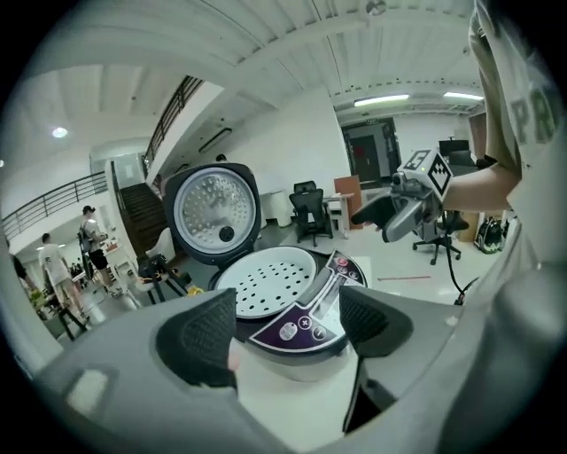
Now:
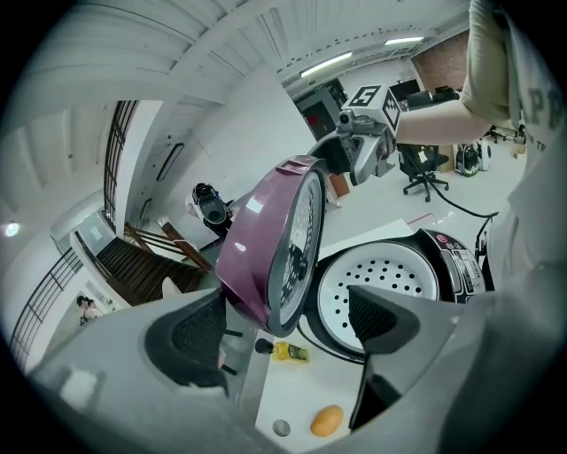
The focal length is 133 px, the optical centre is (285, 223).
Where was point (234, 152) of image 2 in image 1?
[272, 154]
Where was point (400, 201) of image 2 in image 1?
[406, 255]
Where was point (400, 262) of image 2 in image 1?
[307, 273]
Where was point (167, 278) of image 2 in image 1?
[167, 229]
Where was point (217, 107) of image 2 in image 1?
[271, 109]
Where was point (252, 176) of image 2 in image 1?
[280, 181]
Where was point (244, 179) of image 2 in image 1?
[272, 180]
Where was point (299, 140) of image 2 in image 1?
[336, 164]
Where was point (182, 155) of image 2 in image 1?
[227, 139]
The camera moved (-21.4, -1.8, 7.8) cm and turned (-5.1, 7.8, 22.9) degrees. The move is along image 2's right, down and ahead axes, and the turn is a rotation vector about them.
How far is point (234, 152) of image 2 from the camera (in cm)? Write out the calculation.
Match in image 1: (272, 154)
Lens distortion: too large to triangulate
Estimated depth ≈ 238.7 cm
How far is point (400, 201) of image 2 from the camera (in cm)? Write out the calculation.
Match in image 1: (406, 255)
Lens distortion: too large to triangulate
Estimated depth ≈ 147.4 cm
